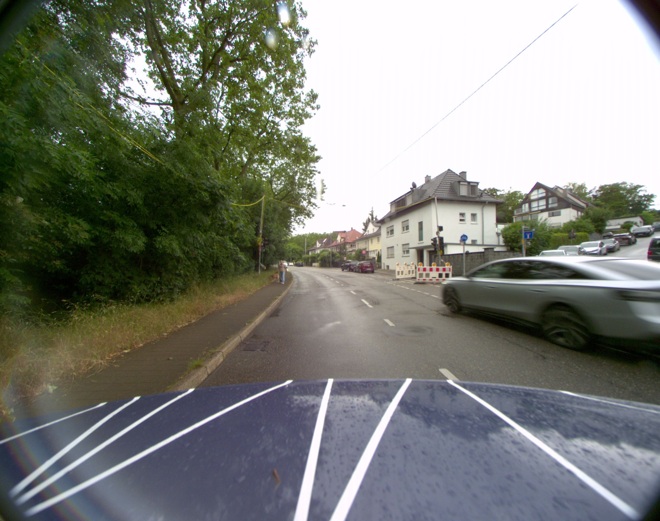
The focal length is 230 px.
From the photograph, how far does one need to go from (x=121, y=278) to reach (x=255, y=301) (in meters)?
4.28

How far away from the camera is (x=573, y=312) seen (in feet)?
11.7

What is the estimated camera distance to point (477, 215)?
25.0 m

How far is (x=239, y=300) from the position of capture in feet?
29.7

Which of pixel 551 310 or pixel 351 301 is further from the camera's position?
pixel 351 301

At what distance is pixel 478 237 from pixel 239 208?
24.1 metres

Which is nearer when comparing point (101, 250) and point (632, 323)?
point (632, 323)

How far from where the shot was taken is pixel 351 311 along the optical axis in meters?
7.71

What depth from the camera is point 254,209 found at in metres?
16.8

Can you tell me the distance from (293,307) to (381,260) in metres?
32.9

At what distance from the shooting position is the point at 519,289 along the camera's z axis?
15.2 feet

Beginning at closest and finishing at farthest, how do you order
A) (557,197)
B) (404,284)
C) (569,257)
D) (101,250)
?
(101,250) < (404,284) < (569,257) < (557,197)

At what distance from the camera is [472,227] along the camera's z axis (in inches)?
973

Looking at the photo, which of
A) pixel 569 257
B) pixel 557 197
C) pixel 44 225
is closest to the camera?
pixel 44 225

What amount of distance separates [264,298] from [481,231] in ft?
81.5

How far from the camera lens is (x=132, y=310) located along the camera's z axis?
6.40 m

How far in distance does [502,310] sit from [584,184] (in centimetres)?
11108

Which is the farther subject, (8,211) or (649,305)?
(8,211)

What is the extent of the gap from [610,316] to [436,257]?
17.6 metres

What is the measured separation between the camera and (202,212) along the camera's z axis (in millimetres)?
6096

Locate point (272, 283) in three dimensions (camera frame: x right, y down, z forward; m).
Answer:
(-4.33, 1.45, 17.04)

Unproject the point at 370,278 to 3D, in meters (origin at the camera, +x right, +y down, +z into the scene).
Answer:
(3.34, 1.36, 19.94)

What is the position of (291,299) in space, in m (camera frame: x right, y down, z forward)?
(-1.80, 1.64, 10.40)
